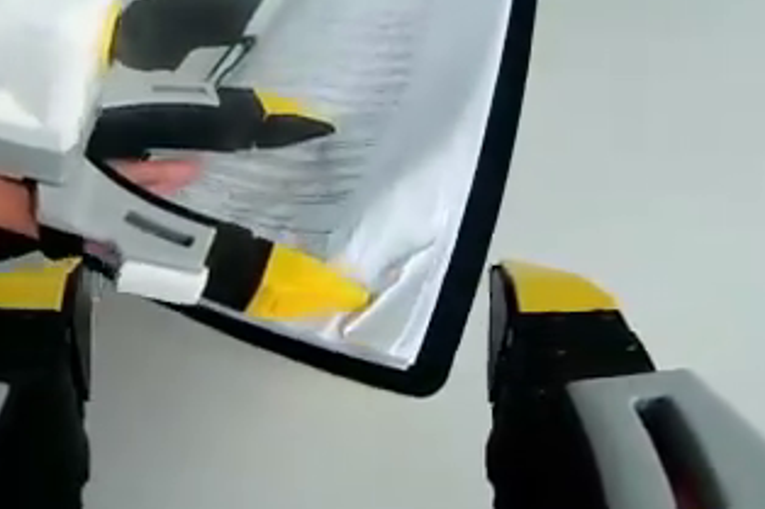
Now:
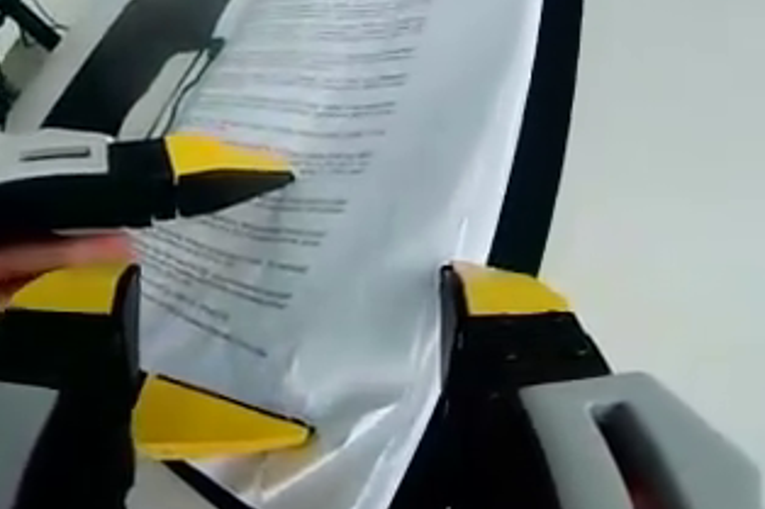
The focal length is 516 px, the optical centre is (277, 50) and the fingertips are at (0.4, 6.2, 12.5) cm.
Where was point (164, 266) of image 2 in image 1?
[226, 191]
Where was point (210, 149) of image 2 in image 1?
[286, 100]
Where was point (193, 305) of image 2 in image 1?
[259, 215]
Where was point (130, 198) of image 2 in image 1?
[227, 128]
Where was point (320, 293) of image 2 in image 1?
[364, 198]
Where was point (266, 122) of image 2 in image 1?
[306, 93]
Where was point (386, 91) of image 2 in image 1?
[397, 81]
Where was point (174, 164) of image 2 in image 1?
[264, 106]
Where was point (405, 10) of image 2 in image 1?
[408, 31]
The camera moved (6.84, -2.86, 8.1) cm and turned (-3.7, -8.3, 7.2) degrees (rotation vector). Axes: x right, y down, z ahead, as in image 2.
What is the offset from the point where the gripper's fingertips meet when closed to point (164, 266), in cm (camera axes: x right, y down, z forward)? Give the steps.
In image 1: (226, 191)
Lens distortion: significant, but it mostly cancels in the depth
Corrected for the turn = (226, 191) rotated by (3.7, 8.3, -7.2) degrees = (317, 156)
Disparity in x = 317 - 164 = 153 px
Pixels from centre = 317 - 277 = 40 px
Depth = (focal length · move right - pixels from centre · move ahead) / disparity = (516 · 6.84 - 40 · 8.1) / 153 = (3529.44 - 324) / 153 = 3205.44 / 153 = 21.0 cm
Right of the camera ≈ -5.0 cm
Down from the camera ≈ 9.6 cm
Offset = (right, down, depth) - fingertips = (-5.0, 9.6, 21.0) - (0.4, 6.2, 12.5) = (-5.4, 3.4, 8.5) cm
Between the fingers? no
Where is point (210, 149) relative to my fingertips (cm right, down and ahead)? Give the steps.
In image 1: (286, 100)
Lens distortion: small
Corrected for the turn = (286, 100) rotated by (3.7, 8.3, -7.2) degrees = (365, 61)
Disparity in x = 365 - 210 = 155 px
Pixels from centre = 365 - 277 = 88 px
Depth = (focal length · move right - pixels from centre · move ahead) / disparity = (516 · 6.84 - 88 · 8.1) / 155 = (3529.44 - 712.8) / 155 = 2816.64 / 155 = 18.2 cm
Right of the camera = (x - centre x) · depth / focal length = (210 - 277) · 18.2 / 516 = -2.4 cm
Down from the camera = (y - centre y) · depth / focal length = (149 - 50) · 18.2 / 516 = 3.5 cm
Offset = (right, down, depth) - fingertips = (-2.4, 3.5, 18.2) - (0.4, 6.2, 12.5) = (-2.8, -2.7, 5.7) cm
Between the fingers? no
